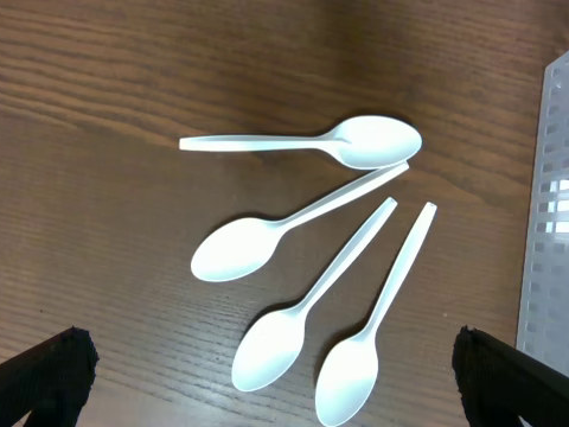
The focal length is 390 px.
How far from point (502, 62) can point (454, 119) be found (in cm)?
5.5

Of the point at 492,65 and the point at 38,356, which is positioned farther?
the point at 492,65

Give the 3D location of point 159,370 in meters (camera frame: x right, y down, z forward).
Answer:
(-0.090, 0.113, 0.271)

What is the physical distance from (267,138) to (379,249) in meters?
0.114

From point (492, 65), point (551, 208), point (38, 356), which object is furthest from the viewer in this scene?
point (492, 65)

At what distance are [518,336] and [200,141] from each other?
26.5 cm

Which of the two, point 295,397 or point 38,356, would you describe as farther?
point 295,397

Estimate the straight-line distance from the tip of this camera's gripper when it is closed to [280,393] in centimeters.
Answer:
20.1

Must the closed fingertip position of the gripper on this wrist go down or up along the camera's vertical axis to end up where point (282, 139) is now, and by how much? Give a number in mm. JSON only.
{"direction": "up", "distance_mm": 87}

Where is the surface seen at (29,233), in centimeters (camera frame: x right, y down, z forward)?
(-18.7, 1.4, 27.2)

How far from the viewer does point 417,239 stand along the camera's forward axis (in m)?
0.279

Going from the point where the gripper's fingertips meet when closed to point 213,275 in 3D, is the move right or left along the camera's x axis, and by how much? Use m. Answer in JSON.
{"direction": "left", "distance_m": 0.045}

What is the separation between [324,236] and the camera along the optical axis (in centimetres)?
27.7

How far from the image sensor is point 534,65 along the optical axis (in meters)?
0.285

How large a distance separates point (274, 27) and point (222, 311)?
0.209 m

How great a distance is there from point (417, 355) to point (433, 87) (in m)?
0.193

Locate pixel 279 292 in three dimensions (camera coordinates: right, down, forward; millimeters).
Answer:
(-4, 56, 275)

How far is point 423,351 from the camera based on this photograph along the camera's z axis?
0.277m

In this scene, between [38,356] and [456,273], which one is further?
[456,273]

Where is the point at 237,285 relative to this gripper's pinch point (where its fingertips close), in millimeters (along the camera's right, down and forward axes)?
(-29, 17, 180)

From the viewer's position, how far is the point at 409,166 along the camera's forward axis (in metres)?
0.281

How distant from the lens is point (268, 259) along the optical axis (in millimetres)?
272

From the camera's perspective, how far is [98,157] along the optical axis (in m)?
0.275

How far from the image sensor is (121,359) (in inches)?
10.66

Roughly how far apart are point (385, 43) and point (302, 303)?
197 millimetres

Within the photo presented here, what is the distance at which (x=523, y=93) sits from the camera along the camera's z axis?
28.4cm

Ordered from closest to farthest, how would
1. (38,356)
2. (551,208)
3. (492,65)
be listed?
(38,356)
(551,208)
(492,65)
